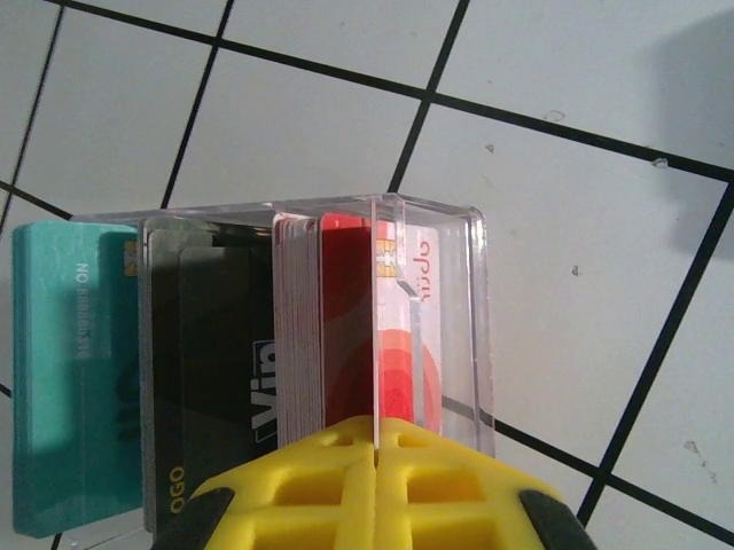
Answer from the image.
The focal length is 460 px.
camera range to the surface at (202, 30) = 19.9 centimetres
camera-to-surface at (193, 112) distance = 20.0 centimetres
front-most of the surface at (204, 283), the surface at (177, 68) = The surface at (204, 283)
range to the surface at (59, 142) = 22.7 centimetres
spatial distance the surface at (177, 68) to the surface at (202, 30) = 2.0 centimetres
d(the surface at (204, 283), the surface at (193, 112)) = 11.0 centimetres
